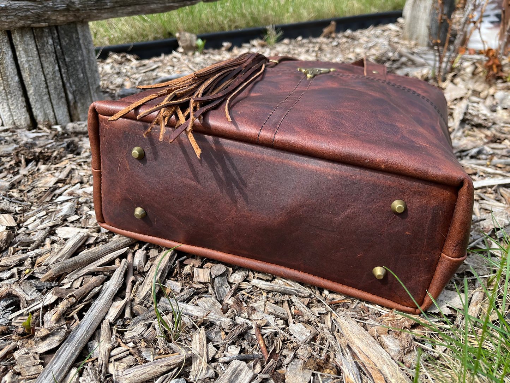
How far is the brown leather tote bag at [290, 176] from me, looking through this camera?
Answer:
I'd estimate 0.433 meters.
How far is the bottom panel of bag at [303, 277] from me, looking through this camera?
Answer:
I'd estimate 0.466 meters.
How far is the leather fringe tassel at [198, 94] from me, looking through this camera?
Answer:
I'd estimate 0.467 meters.
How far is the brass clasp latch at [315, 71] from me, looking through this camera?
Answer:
I'd estimate 0.565 meters.
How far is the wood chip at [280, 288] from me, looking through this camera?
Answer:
I'd estimate 0.484 meters.
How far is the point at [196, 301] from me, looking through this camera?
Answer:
I'd estimate 0.470 meters.
